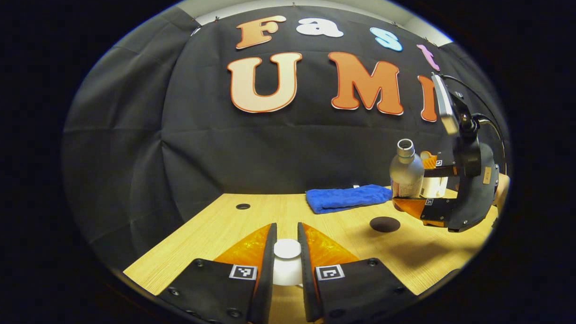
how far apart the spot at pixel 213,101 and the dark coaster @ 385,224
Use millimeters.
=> The spot at pixel 213,101 and the dark coaster @ 385,224 sit about 798 millimeters from each other.
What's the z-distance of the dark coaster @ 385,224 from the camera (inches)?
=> The distance between the lens and the dark coaster @ 385,224 is 12.9 inches.
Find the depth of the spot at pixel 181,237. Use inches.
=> Looking through the camera, the spot at pixel 181,237 is about 10.7 inches away.
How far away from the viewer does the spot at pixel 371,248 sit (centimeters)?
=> The camera is separated from the spot at pixel 371,248 by 24.2 centimeters.
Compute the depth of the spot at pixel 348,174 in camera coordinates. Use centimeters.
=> The spot at pixel 348,174 sits 64.1 centimeters from the camera.
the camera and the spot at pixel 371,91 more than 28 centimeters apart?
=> yes
